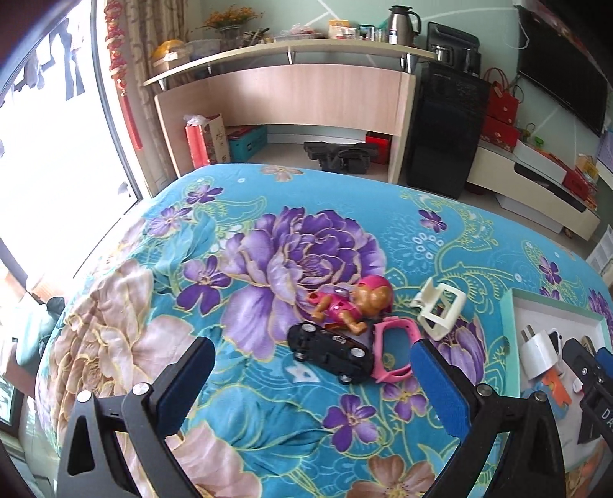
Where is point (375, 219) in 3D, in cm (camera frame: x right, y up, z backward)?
(8.7, 6.9, -30.6)

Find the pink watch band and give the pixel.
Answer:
(390, 353)

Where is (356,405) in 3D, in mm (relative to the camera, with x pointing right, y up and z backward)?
(37, -111, -167)

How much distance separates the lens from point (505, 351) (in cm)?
18.3

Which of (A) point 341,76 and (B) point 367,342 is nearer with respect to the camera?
(B) point 367,342

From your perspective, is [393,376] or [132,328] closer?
[393,376]

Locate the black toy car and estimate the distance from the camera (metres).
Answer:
[331,353], 0.175 metres

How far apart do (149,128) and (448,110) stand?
1.580 m

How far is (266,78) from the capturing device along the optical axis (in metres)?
1.023

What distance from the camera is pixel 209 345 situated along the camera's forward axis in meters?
0.104

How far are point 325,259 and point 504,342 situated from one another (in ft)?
0.774

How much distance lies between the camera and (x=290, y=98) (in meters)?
1.105

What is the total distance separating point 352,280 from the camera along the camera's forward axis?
0.250m

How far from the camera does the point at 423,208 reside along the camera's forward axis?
0.318m

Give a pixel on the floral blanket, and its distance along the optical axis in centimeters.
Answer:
[267, 245], 28.1 centimeters

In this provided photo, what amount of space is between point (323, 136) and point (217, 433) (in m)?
1.659

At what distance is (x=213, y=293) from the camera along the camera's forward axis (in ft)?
0.777

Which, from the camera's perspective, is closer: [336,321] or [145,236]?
[336,321]

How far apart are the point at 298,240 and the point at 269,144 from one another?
1.564 meters

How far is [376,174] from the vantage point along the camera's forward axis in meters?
1.187
